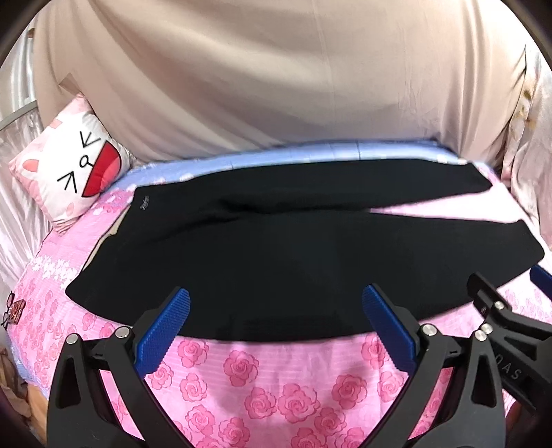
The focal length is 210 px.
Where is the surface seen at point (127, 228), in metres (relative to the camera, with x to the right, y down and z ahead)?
(-0.290, 0.008, 0.347)

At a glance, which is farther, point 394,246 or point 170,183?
point 170,183

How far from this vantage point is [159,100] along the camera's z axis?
40.2 centimetres

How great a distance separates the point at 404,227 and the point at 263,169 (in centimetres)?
29.0

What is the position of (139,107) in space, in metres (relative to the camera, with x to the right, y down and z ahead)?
(-0.352, -0.306, 0.410)

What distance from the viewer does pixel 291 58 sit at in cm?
30.3

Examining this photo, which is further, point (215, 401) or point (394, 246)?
point (394, 246)

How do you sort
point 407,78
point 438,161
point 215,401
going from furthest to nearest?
1. point 438,161
2. point 407,78
3. point 215,401

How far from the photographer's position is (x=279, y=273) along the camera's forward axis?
251mm

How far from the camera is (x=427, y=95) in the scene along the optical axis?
32.6 centimetres

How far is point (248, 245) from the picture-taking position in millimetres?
288

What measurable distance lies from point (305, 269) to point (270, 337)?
0.307ft

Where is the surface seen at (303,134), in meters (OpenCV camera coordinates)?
(0.070, -0.216, 0.475)

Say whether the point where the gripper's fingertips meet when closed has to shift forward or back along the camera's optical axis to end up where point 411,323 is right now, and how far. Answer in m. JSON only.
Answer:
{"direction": "back", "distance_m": 0.061}

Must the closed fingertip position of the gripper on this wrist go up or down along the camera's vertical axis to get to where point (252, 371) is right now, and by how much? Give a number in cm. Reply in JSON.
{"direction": "down", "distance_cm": 10.6}

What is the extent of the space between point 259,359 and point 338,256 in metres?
0.155

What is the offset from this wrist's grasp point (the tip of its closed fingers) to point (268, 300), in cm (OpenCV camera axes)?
(-0.6, 4.9, 9.4)

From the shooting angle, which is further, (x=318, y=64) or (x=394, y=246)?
(x=318, y=64)

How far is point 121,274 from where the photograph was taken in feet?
0.840

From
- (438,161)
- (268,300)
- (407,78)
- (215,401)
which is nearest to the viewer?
(215,401)

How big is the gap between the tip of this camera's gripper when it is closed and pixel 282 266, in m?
0.128

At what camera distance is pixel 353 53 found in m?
0.282

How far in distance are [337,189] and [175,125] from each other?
42.7 centimetres

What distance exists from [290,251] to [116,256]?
11.35 inches

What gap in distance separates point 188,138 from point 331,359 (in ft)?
1.841

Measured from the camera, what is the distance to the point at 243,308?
219 millimetres

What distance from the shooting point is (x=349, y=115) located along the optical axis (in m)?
0.398
